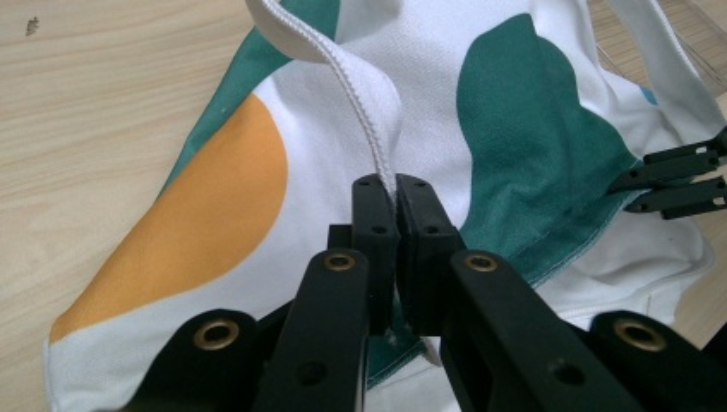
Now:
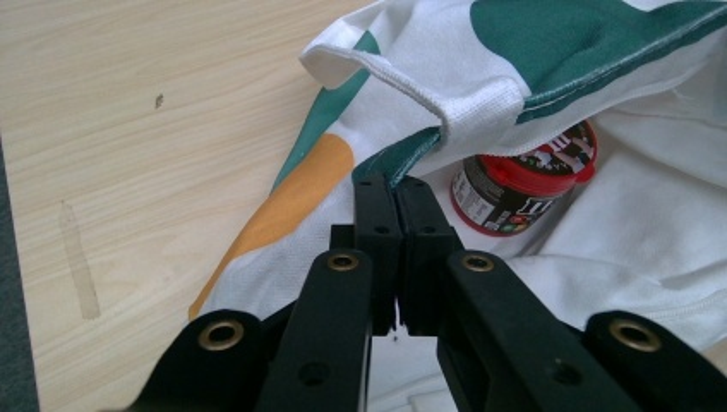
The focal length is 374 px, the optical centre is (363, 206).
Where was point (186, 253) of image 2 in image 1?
[64, 227]
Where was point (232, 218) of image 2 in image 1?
[130, 185]
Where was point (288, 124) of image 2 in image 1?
[210, 73]
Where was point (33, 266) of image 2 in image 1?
out of view
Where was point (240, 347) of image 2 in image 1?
on the gripper
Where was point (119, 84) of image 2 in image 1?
out of view
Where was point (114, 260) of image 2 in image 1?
out of view
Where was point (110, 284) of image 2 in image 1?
out of view
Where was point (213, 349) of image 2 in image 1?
on the gripper
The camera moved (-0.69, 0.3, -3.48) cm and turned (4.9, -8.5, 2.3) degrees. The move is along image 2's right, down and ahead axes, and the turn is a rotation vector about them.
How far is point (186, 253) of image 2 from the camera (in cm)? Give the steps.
Same point in image 1: (64, 227)
Lens distortion: small
With the camera's turn undone = (64, 227) rotated by (-4.9, 8.5, -2.3) degrees = (145, 266)
Disparity in x = 145 - 186 = -41 px
Pixels from centre = 145 - 363 = -218 px
Depth = (focal length * move right - pixels from centre * move ahead) / disparity = (374 * (-0.69) - (-218) * (-3.48)) / (-41) = (-258.06 - 758.64) / (-41) = -1016.7 / (-41) = 24.8 cm
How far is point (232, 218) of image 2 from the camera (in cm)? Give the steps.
Same point in image 1: (130, 185)
Lens distortion: small
With the camera's turn undone = (130, 185) rotated by (-4.9, 8.5, -2.3) degrees = (201, 225)
Disparity in x = 201 - 232 = -31 px
Pixels from centre = 201 - 363 = -162 px
Depth = (focal length * move right - pixels from centre * move ahead) / disparity = (374 * (-0.69) - (-162) * (-3.48)) / (-31) = (-258.06 - 563.76) / (-31) = -821.82 / (-31) = 26.5 cm
